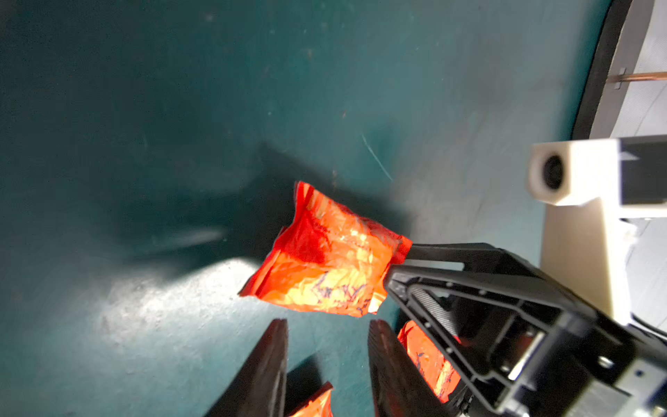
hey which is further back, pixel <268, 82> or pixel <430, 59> pixel <430, 59>
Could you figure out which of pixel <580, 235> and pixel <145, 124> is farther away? pixel <580, 235>
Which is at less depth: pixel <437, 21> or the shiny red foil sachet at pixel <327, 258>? the shiny red foil sachet at pixel <327, 258>
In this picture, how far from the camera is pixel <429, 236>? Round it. around 8 in
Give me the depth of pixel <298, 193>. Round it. around 4 in
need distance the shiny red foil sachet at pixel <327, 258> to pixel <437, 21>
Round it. around 6 in
